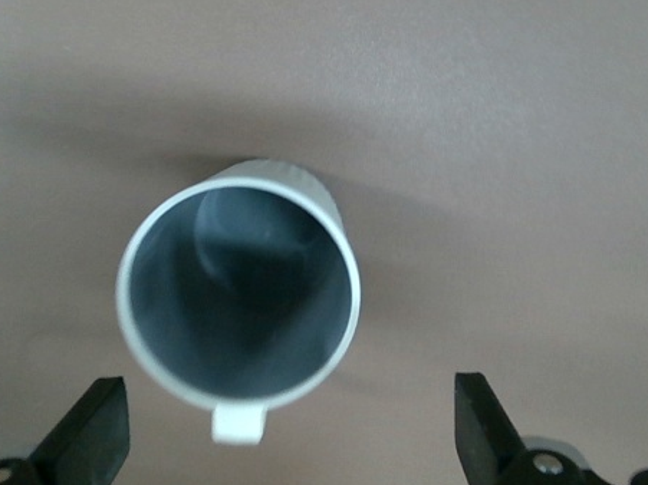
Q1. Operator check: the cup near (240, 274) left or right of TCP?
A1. For alignment with the cup near (240, 274), the direction of travel is left.

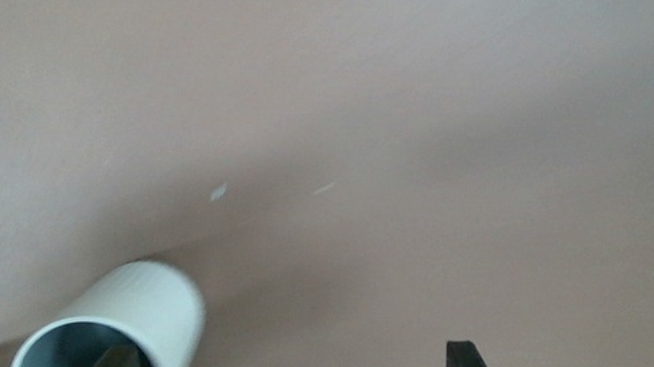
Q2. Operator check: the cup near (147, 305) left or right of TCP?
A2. For alignment with the cup near (147, 305), the direction of travel is left.

